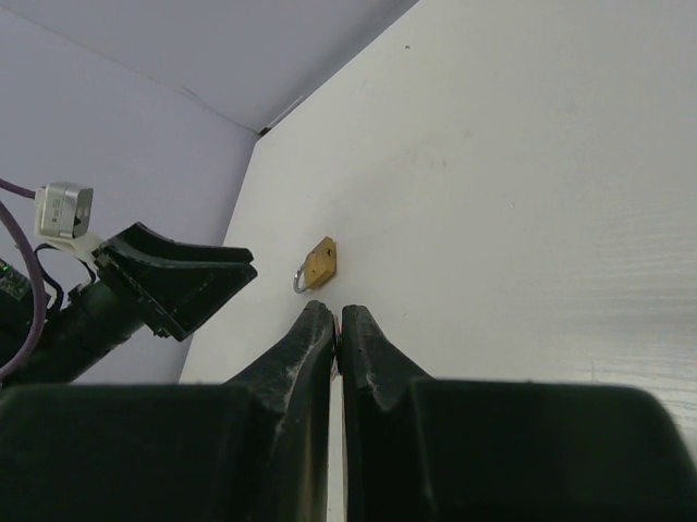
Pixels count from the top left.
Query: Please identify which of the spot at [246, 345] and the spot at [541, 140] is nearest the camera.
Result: The spot at [541, 140]
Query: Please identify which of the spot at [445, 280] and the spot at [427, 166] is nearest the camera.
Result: The spot at [445, 280]
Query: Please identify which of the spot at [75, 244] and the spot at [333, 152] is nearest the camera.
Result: The spot at [75, 244]
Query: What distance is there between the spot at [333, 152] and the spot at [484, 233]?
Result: 32.0 centimetres
